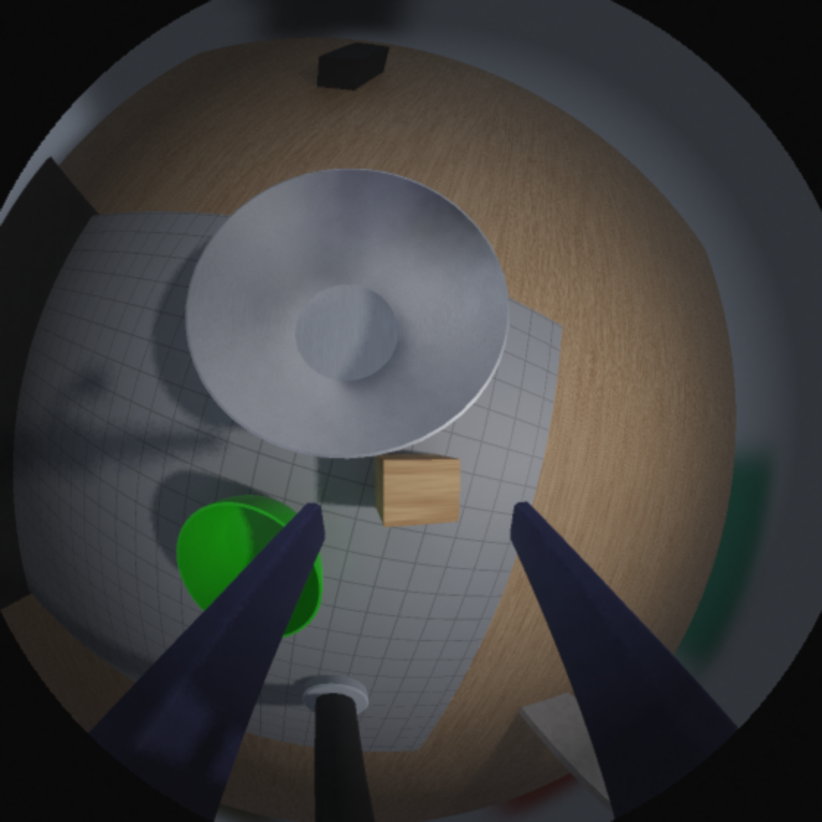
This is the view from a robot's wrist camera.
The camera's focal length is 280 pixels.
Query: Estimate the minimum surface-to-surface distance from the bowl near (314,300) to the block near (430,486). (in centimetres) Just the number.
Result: 3
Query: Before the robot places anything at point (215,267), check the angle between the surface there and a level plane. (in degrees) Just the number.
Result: 62
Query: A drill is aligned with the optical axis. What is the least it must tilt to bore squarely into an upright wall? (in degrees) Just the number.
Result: 76
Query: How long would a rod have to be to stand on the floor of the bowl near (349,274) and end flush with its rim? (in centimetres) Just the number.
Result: 11
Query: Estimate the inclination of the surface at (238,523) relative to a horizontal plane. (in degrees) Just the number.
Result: 1
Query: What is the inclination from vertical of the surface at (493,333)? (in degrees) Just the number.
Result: 27
